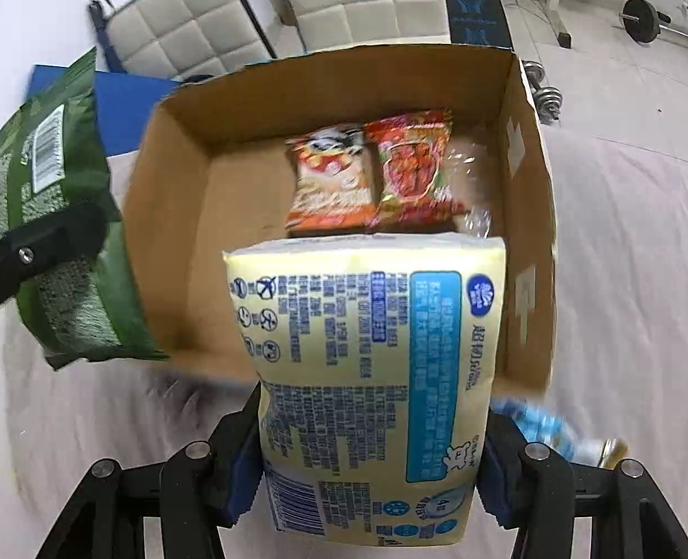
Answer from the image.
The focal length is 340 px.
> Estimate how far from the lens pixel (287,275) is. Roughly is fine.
3 inches
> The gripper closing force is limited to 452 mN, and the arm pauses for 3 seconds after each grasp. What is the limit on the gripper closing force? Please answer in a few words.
452 mN
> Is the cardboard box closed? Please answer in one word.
No
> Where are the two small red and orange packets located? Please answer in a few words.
Inside the cardboard box
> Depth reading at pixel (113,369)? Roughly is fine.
14 inches
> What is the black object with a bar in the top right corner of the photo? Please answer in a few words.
A dumbbell or barbell
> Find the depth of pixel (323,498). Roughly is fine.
3 inches
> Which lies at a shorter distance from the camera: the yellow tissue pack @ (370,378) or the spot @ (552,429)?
the yellow tissue pack
